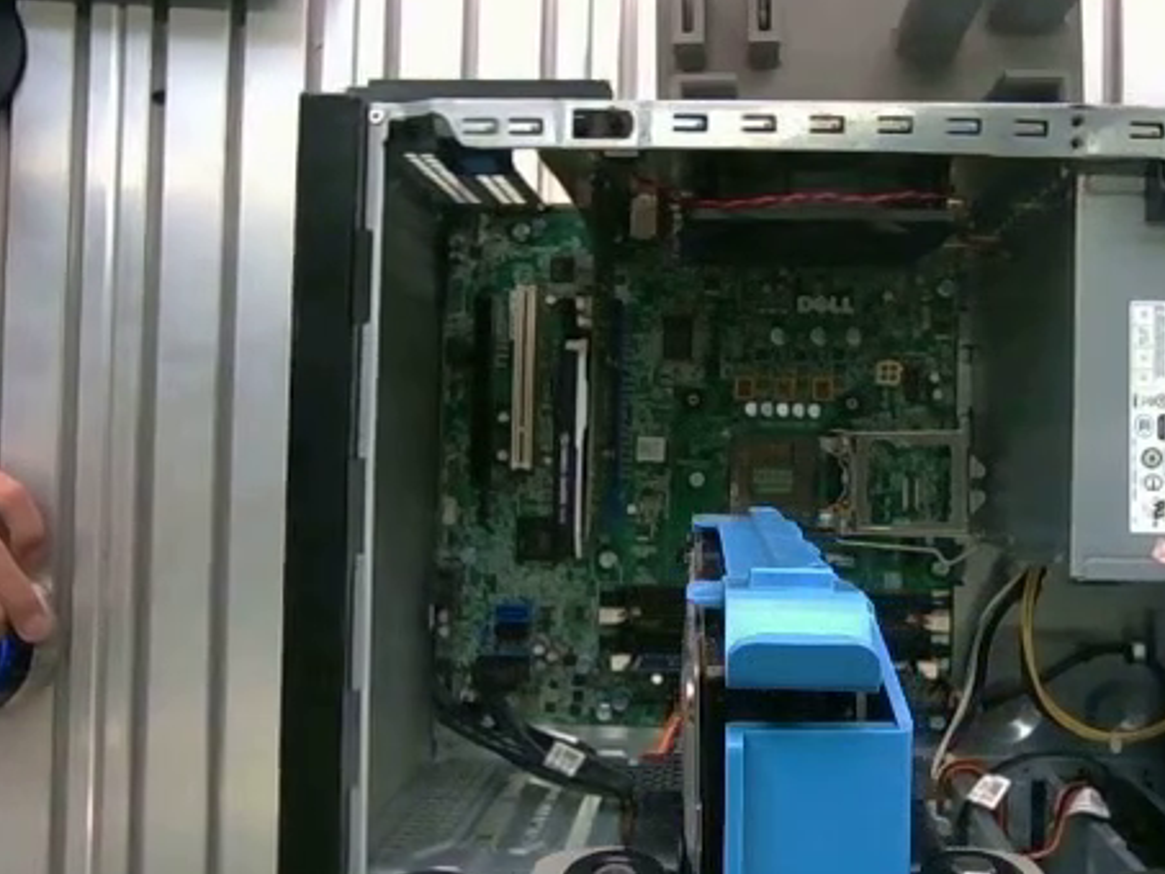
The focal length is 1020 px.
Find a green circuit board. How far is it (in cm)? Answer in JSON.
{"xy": [631, 392], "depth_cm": 48.6}
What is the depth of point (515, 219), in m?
0.489
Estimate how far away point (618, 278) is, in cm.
48.5
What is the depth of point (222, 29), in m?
0.516
